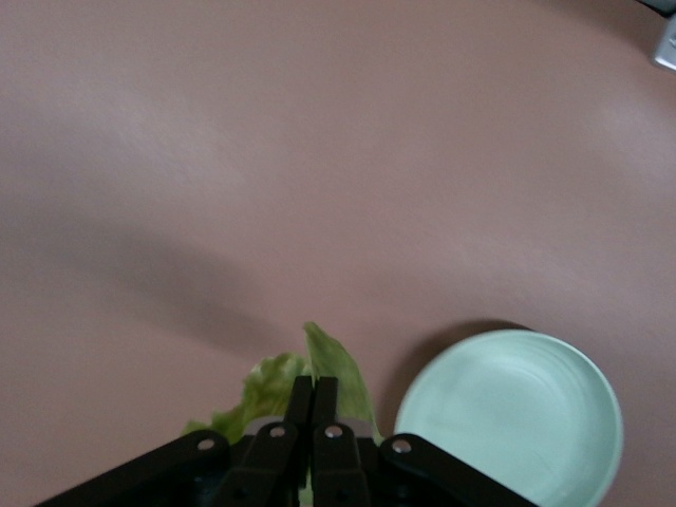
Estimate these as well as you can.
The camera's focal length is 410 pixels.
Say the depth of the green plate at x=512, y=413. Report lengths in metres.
About 0.374 metres
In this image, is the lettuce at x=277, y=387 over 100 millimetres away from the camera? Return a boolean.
True
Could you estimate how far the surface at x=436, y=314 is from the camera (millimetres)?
About 367 millimetres
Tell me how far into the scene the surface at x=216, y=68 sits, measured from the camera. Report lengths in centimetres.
About 34.1 centimetres
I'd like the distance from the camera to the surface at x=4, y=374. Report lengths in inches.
About 14.2 inches
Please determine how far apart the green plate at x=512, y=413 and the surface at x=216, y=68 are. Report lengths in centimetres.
About 40.2 centimetres
